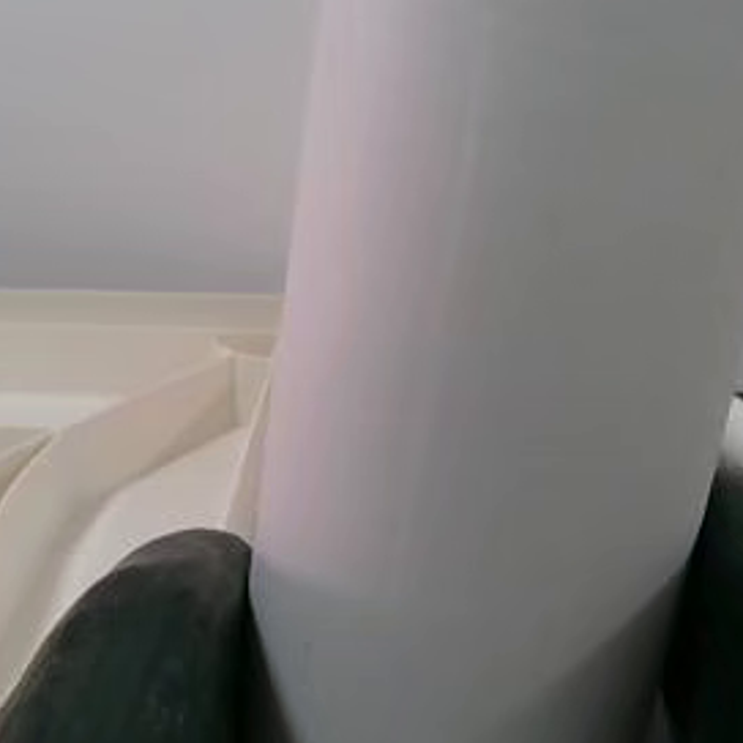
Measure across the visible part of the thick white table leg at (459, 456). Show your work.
True span ~ 3.0 cm
Edge pixels: (271, 432), (704, 488)
Span in the image = sqrt((704 - 271)**2 + (488 - 432)**2) = 437 px
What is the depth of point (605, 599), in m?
0.073
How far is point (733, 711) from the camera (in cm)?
7.1
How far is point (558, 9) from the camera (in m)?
0.062
